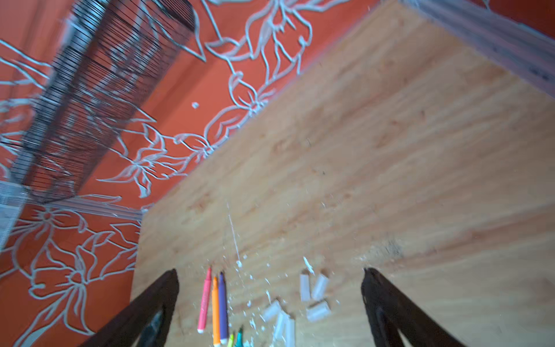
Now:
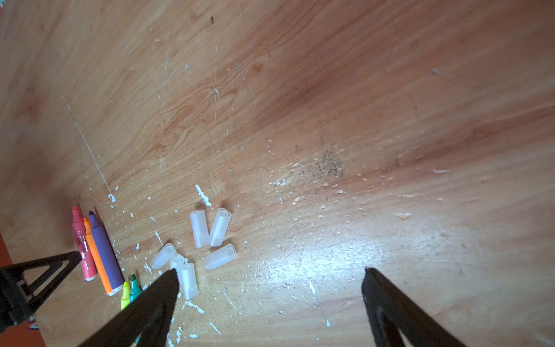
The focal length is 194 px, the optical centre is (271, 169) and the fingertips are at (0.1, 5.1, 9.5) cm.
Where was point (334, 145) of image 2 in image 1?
[394, 237]
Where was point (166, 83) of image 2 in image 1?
[293, 198]
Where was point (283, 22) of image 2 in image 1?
[361, 177]
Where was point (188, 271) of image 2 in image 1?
[290, 325]
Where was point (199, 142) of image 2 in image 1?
[309, 230]
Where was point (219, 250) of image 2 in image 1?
[318, 307]
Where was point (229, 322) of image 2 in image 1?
out of view
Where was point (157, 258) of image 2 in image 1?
[268, 310]
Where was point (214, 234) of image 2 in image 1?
[315, 292]
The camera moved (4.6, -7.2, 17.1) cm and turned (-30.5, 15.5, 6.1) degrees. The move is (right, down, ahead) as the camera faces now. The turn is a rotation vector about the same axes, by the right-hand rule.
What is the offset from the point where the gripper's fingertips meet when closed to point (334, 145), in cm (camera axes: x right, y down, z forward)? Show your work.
In image 1: (394, 237)
Lens distortion: small, but non-square pixels can throw off triangulation
Depth by eye ≈ 15.5 cm
Right of the camera = (x − centre x) × depth ÷ focal length = (334 − 271) × 15.5 ÷ 194 = 5.0 cm
Down from the camera = (y − centre y) × depth ÷ focal length = (145 − 169) × 15.5 ÷ 194 = -1.9 cm
From the fingertips = (right, down, depth) − fingertips = (5.0, -1.9, 15.5) − (0.1, 5.1, 9.5) = (4.9, -7.0, 6.0) cm
Is that point where the fingertips would close? no
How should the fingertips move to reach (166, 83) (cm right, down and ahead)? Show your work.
In image 1: (293, 198)
Lens distortion: small
Without the rotation = (293, 198) rotated by (30.5, -15.5, -6.1) degrees = (236, 90)
Disparity in x = 236 − 166 = 70 px
Pixels from centre = 236 − 271 = -35 px
Depth = (focal length × move right − pixels from centre × move ahead) ÷ disparity = (194 × 4.6 − (-35) × 17.1) ÷ 70 = (892.4 − (-598.5)) ÷ 70 = 1490.9 ÷ 70 = 21.3 cm
Right of the camera ≈ -11.6 cm
Down from the camera ≈ -8.7 cm
From the fingertips = (right, down, depth) − fingertips = (-11.6, -8.7, 21.3) − (0.1, 5.1, 9.5) = (-11.7, -13.8, 11.8) cm
Is that point where the fingertips would close? no
